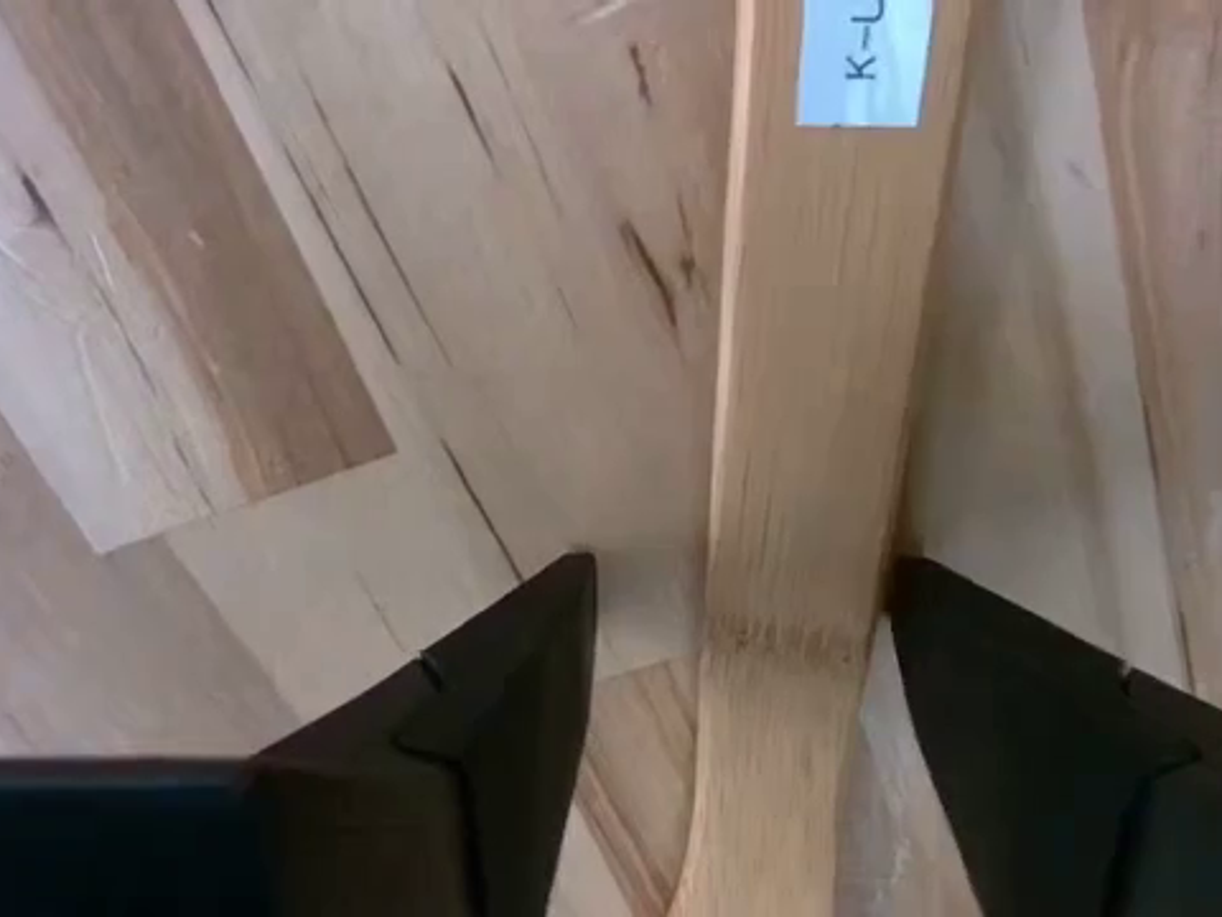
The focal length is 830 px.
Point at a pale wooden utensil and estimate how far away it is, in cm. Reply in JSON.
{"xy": [808, 459], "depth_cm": 9.2}
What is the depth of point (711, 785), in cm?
10.9
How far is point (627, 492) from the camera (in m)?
0.094
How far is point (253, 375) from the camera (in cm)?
8.8
